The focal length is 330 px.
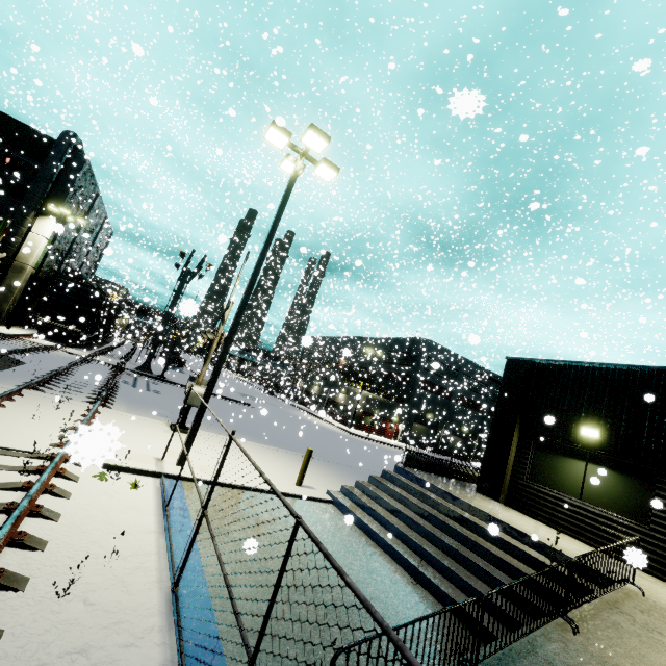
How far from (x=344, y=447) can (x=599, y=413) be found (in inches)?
674

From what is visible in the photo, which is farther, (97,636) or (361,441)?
(361,441)

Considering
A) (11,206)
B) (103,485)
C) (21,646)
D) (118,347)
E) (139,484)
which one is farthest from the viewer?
(118,347)

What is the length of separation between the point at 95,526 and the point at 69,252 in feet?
123

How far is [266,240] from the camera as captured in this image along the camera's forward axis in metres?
9.80

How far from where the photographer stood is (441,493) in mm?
10062

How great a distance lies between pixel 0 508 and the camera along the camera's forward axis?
4.64 metres

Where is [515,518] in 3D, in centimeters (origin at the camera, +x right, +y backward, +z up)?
(510, -930, -519)

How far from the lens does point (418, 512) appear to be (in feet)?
30.6

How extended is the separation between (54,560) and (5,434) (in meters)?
4.57

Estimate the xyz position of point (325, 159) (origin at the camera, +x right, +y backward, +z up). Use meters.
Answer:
(-0.25, -10.46, 5.44)

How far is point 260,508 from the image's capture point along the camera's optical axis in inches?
317

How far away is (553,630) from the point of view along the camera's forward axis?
4.88 metres

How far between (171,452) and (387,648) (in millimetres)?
8118

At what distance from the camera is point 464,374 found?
51562mm

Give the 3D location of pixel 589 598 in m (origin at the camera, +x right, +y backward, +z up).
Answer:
(4.16, -5.40, -4.31)

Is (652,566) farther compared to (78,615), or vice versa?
(652,566)

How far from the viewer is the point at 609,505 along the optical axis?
9.00 metres

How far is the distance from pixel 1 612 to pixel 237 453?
343 inches

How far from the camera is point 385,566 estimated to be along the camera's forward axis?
7.21 m

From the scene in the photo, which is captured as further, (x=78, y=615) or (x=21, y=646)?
(x=78, y=615)

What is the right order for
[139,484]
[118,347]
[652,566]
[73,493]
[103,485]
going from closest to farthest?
[73,493] < [103,485] < [139,484] < [652,566] < [118,347]

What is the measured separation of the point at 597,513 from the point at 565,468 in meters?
1.34
